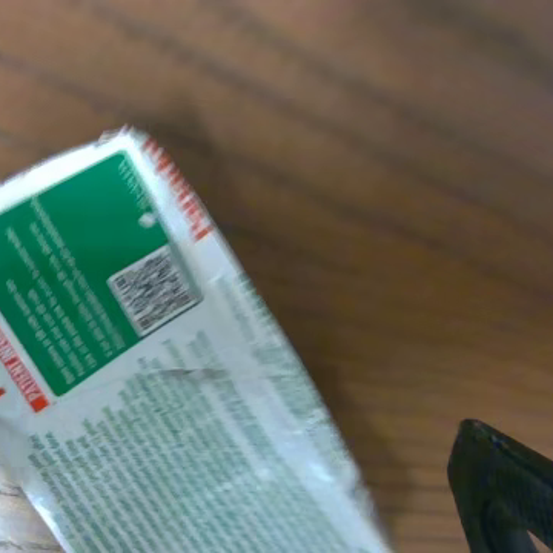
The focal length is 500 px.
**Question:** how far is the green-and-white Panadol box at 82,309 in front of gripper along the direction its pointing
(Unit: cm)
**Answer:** around 0.9 centimeters

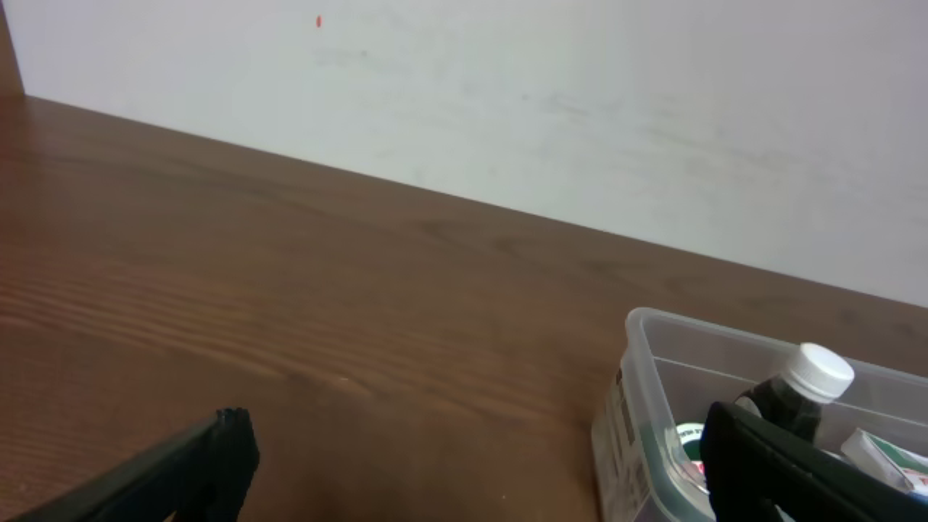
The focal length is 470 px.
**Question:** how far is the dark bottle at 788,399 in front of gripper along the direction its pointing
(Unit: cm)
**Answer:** around 13.9 centimeters

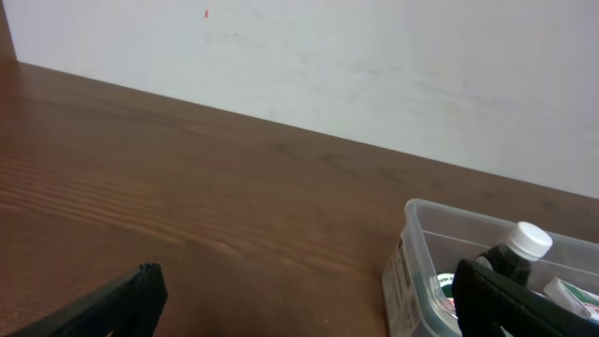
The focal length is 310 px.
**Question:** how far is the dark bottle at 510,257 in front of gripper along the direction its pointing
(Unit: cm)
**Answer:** around 13.8 centimeters

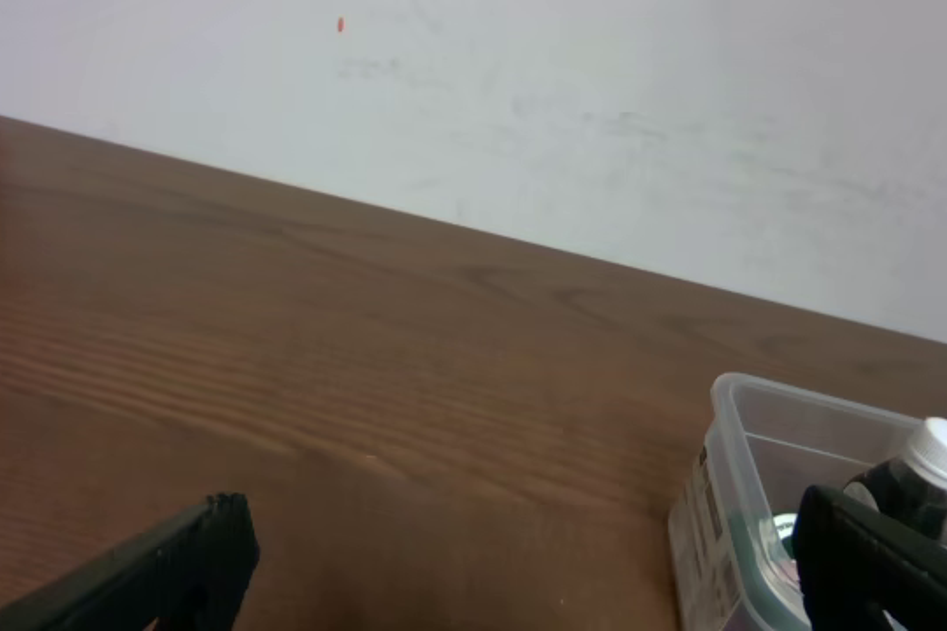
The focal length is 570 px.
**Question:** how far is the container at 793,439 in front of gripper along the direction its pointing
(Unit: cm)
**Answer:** around 17.2 centimeters

